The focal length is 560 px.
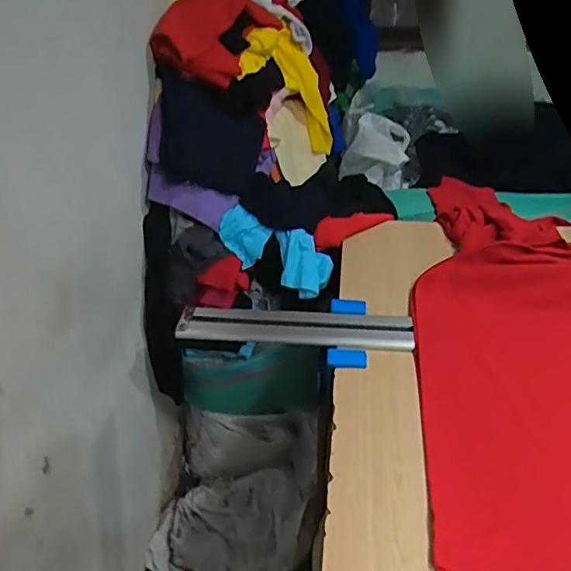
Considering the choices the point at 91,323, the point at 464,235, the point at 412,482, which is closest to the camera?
the point at 412,482

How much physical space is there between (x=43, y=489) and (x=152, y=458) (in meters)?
0.51

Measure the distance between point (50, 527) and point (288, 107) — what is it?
3.704ft

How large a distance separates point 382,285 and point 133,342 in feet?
1.93

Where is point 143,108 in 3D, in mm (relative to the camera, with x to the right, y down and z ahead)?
(-292, -366, 1153)

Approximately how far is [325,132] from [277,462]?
0.93 meters

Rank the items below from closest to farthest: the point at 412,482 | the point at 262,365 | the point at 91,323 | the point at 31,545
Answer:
the point at 412,482 < the point at 31,545 < the point at 91,323 < the point at 262,365

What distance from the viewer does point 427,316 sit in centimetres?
101.1

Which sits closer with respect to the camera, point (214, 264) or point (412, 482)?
point (412, 482)

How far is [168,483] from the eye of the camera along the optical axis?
1555mm

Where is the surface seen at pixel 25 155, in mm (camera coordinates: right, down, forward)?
(-371, -185, 797)

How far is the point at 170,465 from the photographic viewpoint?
5.135 feet

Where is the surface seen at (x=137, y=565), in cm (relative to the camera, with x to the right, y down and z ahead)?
(-36.7, 69.5, 139.0)

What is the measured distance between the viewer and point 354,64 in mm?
2176

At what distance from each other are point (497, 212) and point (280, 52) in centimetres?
65.9

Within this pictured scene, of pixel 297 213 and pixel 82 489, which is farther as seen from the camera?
pixel 297 213

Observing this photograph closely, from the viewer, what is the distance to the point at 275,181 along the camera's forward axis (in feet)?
4.58

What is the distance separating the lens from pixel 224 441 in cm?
152.3

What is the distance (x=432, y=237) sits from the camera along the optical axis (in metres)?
1.25

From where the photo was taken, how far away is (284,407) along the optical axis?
146.4cm

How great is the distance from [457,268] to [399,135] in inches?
34.19

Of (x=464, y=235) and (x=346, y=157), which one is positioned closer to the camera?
(x=464, y=235)

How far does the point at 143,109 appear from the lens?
1.16 m
